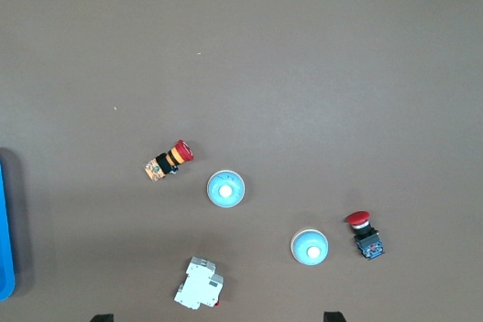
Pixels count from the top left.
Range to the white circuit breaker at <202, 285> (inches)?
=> The camera is 23.4 in from the white circuit breaker at <202, 285>.
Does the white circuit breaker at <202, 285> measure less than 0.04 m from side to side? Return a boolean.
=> False
